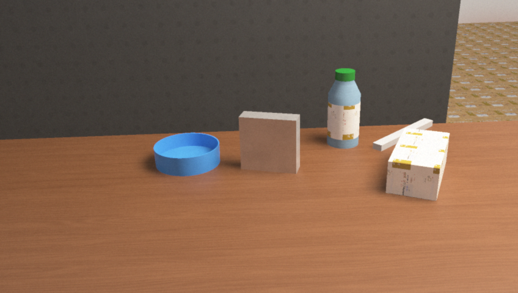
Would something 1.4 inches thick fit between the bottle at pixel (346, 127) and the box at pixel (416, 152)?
yes
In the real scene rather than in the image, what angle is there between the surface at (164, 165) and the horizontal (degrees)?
89 deg
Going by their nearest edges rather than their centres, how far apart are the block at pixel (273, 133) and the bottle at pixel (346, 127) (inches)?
3.5 inches
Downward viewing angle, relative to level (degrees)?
23 deg
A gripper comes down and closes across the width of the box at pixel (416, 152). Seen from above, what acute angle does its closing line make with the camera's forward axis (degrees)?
66 deg
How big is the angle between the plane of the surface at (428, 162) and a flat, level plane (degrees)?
0 deg
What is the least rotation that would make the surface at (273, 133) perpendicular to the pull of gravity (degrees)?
90 deg
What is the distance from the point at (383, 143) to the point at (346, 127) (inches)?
2.5 inches
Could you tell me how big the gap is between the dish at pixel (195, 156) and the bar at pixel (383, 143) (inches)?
9.4 inches
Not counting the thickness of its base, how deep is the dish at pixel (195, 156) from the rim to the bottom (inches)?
0.9 inches
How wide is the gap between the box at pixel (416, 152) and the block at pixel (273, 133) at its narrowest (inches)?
5.1 inches
